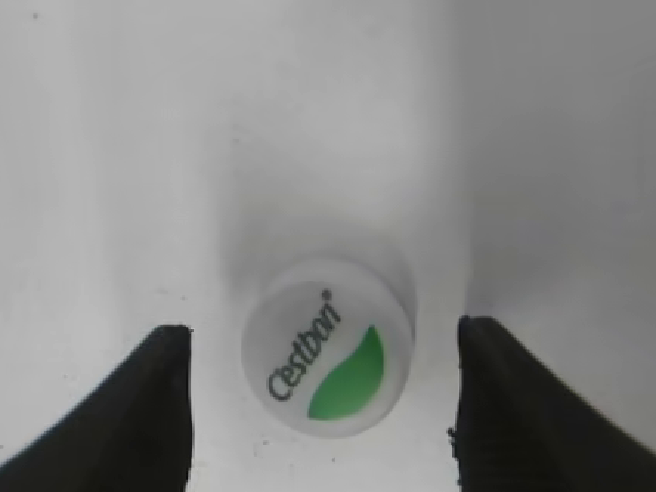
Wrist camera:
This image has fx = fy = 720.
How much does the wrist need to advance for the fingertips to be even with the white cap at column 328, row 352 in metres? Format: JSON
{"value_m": 0.008}
